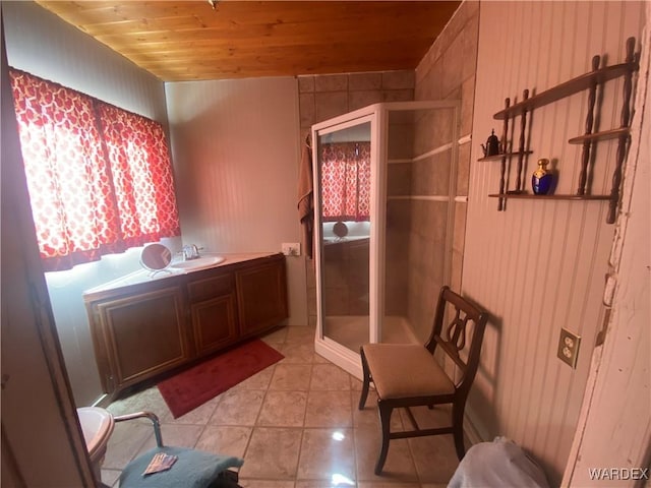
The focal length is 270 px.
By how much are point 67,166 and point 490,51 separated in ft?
7.90

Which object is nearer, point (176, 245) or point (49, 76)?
point (49, 76)

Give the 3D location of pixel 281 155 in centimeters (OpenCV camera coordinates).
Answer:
(-44, -89, 268)

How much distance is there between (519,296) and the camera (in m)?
1.16

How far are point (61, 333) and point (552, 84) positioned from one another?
2.71m

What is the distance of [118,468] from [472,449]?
1.81 meters

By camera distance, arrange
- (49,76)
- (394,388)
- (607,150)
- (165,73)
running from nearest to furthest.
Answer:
(607,150)
(394,388)
(49,76)
(165,73)

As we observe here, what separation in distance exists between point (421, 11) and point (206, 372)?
3.00 metres

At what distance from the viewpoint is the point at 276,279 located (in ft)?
9.09

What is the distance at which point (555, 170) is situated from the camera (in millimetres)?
953

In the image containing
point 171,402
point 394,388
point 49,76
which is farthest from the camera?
point 171,402

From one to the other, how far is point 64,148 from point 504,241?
2.46 metres

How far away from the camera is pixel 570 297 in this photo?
3.02 feet

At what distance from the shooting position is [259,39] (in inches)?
75.7

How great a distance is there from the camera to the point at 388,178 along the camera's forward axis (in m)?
2.00

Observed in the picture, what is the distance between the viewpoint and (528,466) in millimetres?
1007

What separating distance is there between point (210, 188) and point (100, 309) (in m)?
1.42

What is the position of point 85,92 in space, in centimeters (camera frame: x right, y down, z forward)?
(-161, -102, 181)

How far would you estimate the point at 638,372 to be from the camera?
0.43m

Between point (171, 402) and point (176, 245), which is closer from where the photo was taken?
point (171, 402)

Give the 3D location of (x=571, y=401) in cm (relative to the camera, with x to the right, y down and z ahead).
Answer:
(85, 54, 92)

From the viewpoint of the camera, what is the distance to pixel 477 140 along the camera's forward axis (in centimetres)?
144
